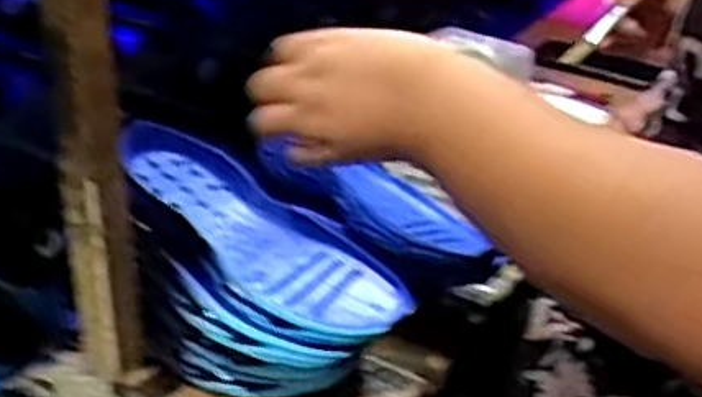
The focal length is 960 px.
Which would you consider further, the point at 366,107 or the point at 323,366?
the point at 323,366

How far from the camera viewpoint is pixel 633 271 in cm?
38.0

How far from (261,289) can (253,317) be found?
0.02 m

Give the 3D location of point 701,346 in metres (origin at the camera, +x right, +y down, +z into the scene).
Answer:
(0.134, 0.057, 0.368)

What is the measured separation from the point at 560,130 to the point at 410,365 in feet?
0.80

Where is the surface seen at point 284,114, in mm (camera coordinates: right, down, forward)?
(-36, -45, 515)

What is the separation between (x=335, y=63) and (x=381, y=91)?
3.9 centimetres

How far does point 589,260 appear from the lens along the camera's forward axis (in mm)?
395

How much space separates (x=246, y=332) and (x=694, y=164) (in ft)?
0.93

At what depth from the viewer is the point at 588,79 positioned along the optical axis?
76.5 centimetres

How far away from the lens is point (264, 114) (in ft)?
1.72

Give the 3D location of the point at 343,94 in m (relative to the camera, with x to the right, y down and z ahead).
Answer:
(-0.004, -0.052, 0.483)

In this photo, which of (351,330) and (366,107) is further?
(351,330)

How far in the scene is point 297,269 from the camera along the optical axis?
0.59 meters

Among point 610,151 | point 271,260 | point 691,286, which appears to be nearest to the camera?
point 691,286

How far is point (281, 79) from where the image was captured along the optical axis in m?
0.52

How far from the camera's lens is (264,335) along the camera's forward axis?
0.56 metres

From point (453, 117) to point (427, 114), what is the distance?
1.5cm

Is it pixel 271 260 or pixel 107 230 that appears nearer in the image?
pixel 107 230

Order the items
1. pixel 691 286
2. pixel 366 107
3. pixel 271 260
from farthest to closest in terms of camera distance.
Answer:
pixel 271 260 > pixel 366 107 > pixel 691 286

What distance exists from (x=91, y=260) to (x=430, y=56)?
21.0 cm

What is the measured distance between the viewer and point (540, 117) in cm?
42.8

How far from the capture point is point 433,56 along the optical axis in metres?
0.45
